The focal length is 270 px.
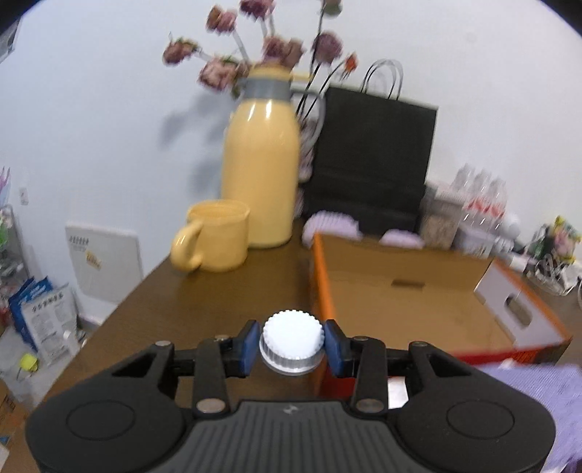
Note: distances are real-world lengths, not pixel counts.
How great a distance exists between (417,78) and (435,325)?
2.008ft

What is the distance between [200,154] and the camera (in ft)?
2.23

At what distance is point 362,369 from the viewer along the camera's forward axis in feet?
0.26

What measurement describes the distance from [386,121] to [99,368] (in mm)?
643

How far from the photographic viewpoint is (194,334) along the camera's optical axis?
266 millimetres

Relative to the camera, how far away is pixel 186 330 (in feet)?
0.89

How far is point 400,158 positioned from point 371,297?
0.35 m

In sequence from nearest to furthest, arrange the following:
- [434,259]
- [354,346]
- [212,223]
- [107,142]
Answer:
1. [354,346]
2. [212,223]
3. [434,259]
4. [107,142]

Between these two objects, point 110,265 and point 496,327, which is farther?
point 110,265

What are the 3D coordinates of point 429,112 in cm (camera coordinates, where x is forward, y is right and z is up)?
(46.7, 30.1, 32.7)

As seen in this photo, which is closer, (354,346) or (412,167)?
(354,346)

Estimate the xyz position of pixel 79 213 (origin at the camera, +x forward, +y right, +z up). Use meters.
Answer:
(0.804, -0.832, 0.195)

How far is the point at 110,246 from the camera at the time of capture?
2.745 ft

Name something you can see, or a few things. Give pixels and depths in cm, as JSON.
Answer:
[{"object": "yellow mug", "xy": [215, 237], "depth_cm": 36.3}, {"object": "bottle", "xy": [292, 337], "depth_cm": 13.8}, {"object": "orange-edged cardboard box", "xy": [418, 291], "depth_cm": 39.5}]

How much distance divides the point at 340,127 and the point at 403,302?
0.39 meters

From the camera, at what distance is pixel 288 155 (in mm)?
426

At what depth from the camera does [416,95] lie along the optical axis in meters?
0.55

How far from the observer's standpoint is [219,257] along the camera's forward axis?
378mm
